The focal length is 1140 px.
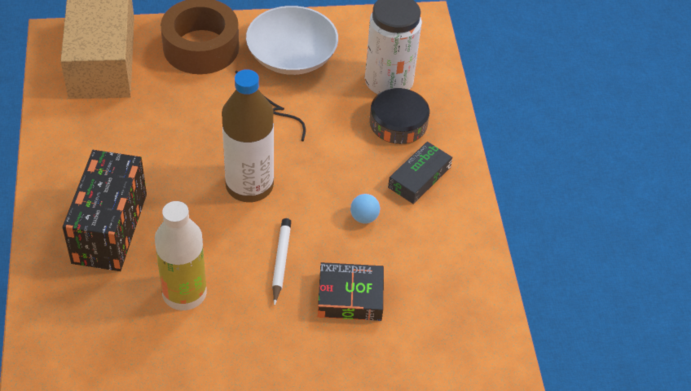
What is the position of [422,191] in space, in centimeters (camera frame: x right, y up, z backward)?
(10.6, 0.5, -156.9)

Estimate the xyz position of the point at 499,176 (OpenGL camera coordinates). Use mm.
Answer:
(382, 47, -2827)

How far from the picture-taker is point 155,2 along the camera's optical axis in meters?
3.162

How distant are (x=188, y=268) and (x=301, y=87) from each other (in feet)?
1.389

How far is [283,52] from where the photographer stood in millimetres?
1735

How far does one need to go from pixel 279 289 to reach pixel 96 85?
1.415ft

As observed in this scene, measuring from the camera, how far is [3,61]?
299.1 cm

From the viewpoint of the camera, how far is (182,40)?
167.8cm

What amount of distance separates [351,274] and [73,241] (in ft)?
1.158

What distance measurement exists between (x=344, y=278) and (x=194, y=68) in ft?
1.448

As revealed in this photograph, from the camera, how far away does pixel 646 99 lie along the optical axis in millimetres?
3017

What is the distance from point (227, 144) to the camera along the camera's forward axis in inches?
58.28

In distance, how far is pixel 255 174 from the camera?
1512 mm

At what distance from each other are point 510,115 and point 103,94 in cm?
151.8

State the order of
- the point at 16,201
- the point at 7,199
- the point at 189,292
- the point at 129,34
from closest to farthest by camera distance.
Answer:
1. the point at 189,292
2. the point at 16,201
3. the point at 129,34
4. the point at 7,199

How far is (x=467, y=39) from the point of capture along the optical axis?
312.8cm

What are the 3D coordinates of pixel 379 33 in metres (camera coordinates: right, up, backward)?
(0.047, 0.226, -1.598)

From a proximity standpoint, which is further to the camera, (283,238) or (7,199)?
(7,199)

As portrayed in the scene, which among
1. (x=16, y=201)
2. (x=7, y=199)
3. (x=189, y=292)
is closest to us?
(x=189, y=292)

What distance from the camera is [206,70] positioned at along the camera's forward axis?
1698 mm

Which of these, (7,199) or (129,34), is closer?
(129,34)

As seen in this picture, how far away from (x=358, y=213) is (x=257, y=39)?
36.8 centimetres
